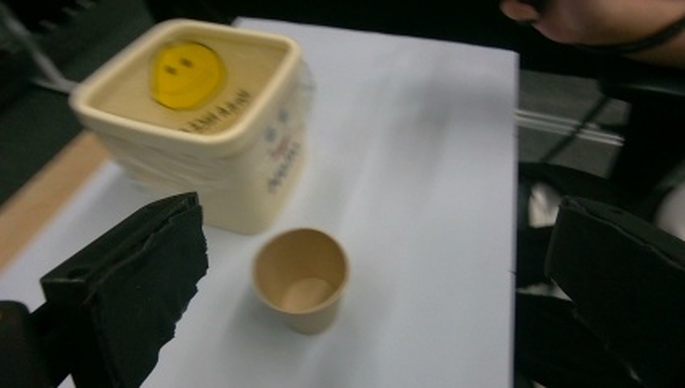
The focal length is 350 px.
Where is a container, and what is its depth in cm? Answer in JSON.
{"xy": [193, 104], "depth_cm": 40.4}
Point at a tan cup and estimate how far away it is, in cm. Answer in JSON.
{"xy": [301, 270], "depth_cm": 33.3}
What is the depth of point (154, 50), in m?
0.356
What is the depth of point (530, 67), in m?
1.278
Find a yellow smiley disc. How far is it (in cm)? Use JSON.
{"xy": [189, 71], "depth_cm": 38.9}
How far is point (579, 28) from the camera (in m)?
0.351
